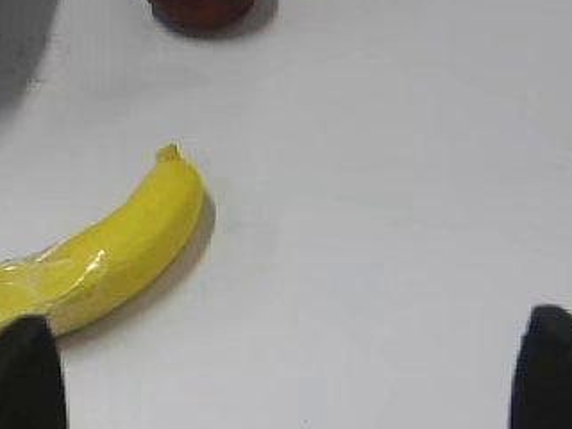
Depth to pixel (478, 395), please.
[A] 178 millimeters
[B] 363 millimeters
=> [B]
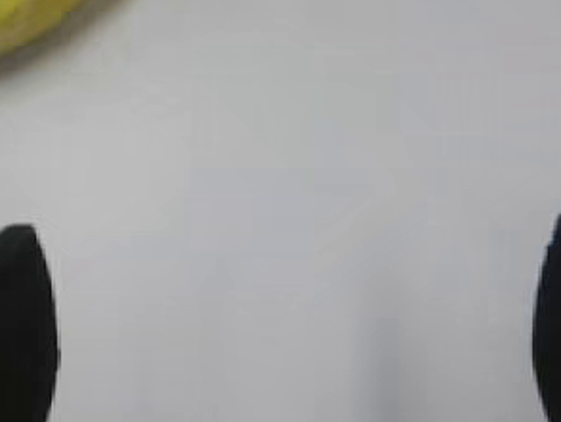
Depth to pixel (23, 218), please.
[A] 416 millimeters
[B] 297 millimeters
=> [B]
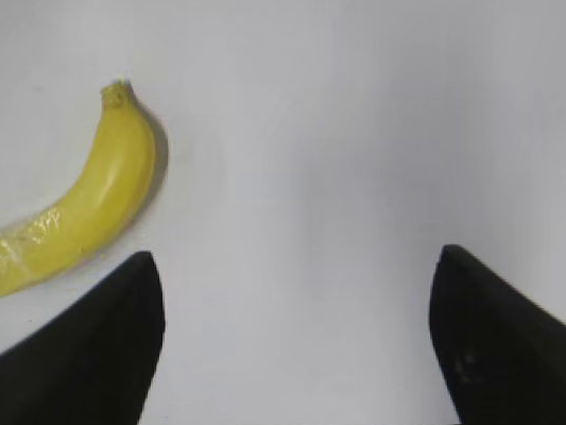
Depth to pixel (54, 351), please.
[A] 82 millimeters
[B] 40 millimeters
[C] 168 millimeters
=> [A]
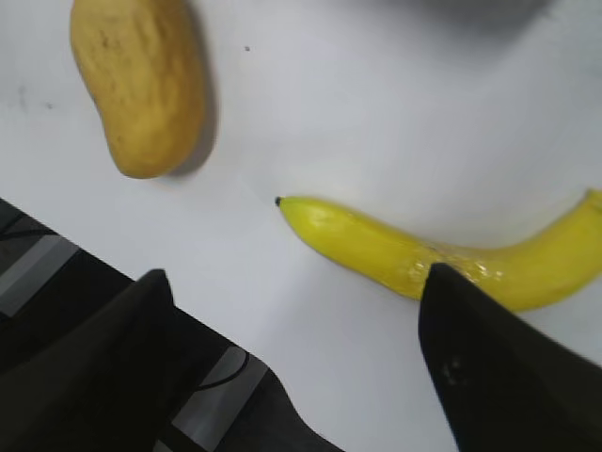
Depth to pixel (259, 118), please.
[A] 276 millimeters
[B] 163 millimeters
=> [A]
